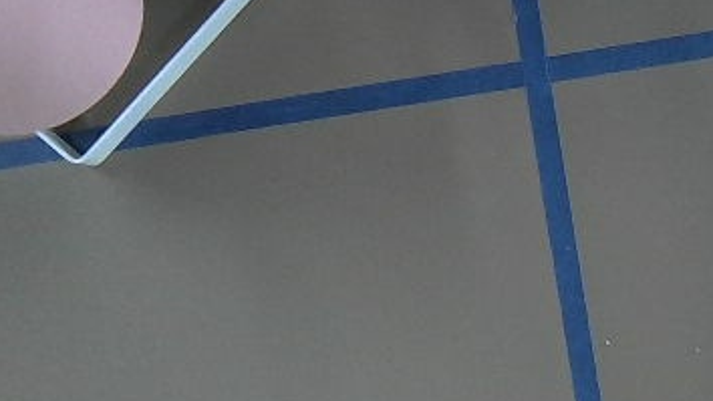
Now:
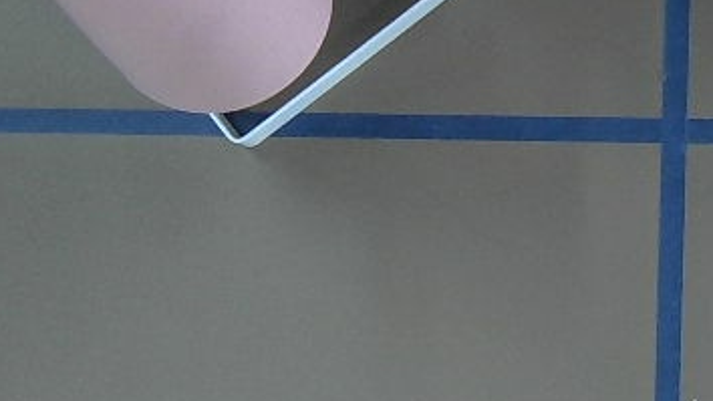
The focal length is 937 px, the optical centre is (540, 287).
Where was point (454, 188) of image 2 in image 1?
[320, 171]
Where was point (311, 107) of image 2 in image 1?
[151, 113]
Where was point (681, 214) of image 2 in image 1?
[559, 156]
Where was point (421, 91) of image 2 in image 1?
[266, 76]
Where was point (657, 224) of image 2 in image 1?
[536, 170]
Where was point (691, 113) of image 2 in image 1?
[550, 51]
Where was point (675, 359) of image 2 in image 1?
[580, 304]
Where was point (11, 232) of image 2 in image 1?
out of view
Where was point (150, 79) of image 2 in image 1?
out of view
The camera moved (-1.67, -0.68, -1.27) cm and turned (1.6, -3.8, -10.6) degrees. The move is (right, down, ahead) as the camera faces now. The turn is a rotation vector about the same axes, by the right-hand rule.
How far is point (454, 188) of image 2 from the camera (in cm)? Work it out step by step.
In image 1: (320, 171)
Lens distortion: small
With the camera's turn undone = (320, 171) rotated by (-1.6, 3.8, 10.6) degrees = (407, 166)
Parallax in x = 407 − 454 = -47 px
Pixels from centre = 407 − 540 = -133 px
Depth = (focal length × move right − pixels from centre × move ahead) / parallax = (937 × (-1.67) − (-133) × (-1.27)) / (-47) = (-1564.79 − 168.91) / (-47) = -1733.7 / (-47) = 36.9 cm
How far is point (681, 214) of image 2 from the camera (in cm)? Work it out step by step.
In image 1: (559, 156)
Lens distortion: small
With the camera's turn undone = (559, 156) rotated by (-1.6, 3.8, 10.6) degrees = (642, 193)
Parallax in x = 642 − 681 = -39 px
Pixels from centre = 642 − 540 = 102 px
Depth = (focal length × move right − pixels from centre × move ahead) / parallax = (937 × (-1.67) − 102 × (-1.27)) / (-39) = (-1564.79 − (-129.54)) / (-39) = -1435.25 / (-39) = 36.8 cm
